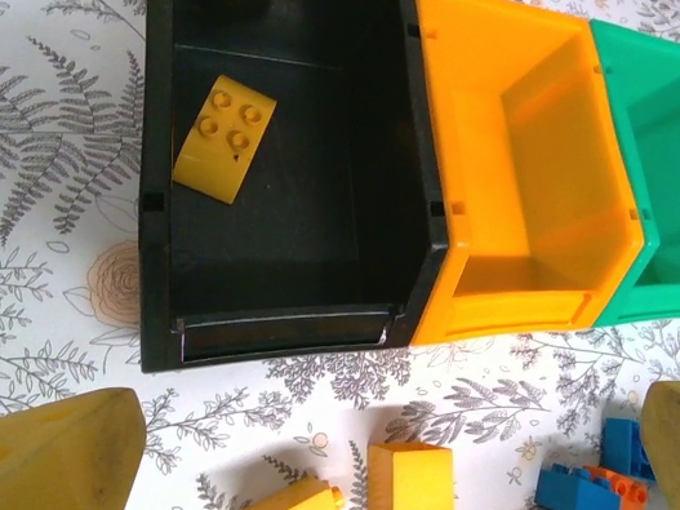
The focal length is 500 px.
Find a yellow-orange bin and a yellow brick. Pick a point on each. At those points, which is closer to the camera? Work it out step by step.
Yellow-orange bin: at (540, 207), depth ≈ 32.2 cm
Yellow brick: at (225, 138), depth ≈ 24.5 cm
Depths: 24.5 < 32.2
Closer to the camera: yellow brick
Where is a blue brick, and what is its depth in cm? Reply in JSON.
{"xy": [565, 491], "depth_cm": 27.1}
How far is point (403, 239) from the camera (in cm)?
23.4
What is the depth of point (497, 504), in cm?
27.7
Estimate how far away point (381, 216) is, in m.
0.25
